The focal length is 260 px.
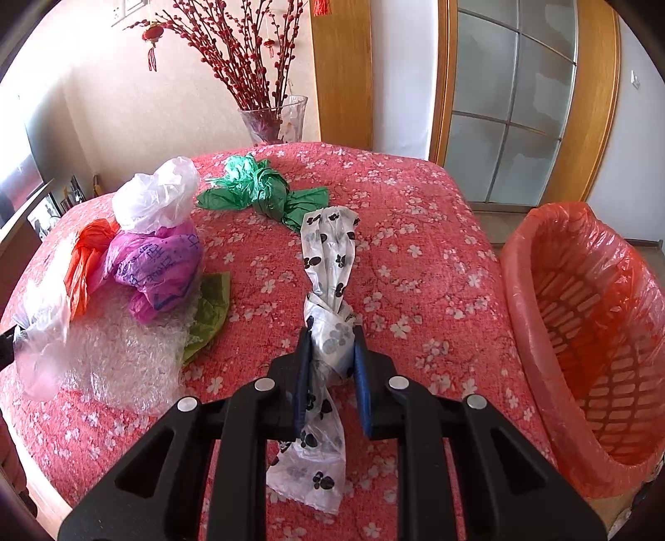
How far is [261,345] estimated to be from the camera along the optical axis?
13.1 cm

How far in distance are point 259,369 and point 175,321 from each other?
2.22 inches

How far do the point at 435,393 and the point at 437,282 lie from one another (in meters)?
0.067

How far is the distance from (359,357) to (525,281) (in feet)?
0.400

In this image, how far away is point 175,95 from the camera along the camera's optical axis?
1.856 feet

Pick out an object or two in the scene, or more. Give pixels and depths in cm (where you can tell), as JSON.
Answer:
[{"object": "spotted bag", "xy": [333, 333], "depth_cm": 10.7}, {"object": "basket", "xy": [582, 333]}]

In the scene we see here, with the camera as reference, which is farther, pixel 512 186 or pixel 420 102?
pixel 512 186

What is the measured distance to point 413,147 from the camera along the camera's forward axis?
756 millimetres

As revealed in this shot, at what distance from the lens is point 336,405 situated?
110 millimetres

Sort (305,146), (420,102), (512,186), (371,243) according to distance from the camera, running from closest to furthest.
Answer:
(371,243) < (305,146) < (420,102) < (512,186)

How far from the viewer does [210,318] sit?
0.136m

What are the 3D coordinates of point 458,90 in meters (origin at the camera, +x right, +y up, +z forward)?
(0.550, 0.784, 0.808)

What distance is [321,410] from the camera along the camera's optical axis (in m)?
0.096

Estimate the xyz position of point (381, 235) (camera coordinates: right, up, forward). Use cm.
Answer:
(3.5, 2.5, 17.6)

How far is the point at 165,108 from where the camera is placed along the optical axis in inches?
23.26

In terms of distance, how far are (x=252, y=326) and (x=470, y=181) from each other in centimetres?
138.5

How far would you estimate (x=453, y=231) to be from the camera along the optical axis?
0.578 feet

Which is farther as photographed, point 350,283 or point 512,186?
point 512,186
